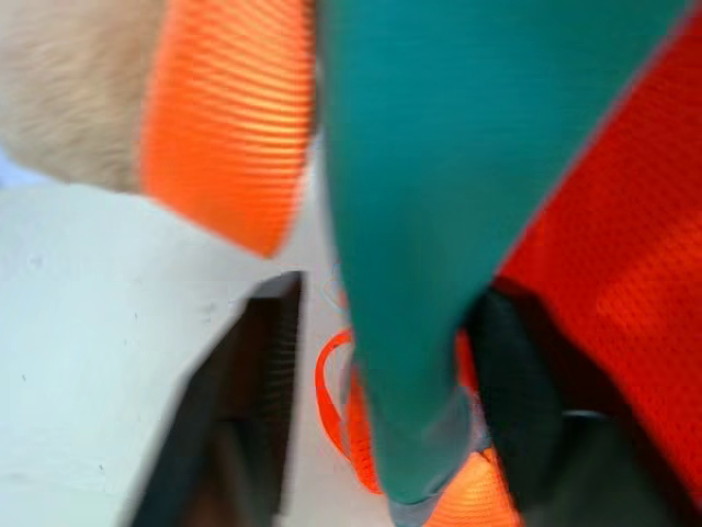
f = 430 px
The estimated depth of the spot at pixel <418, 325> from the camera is 7.9 cm.
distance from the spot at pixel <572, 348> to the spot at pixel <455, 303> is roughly 2.0 cm
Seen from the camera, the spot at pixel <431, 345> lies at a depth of 8.3 cm.
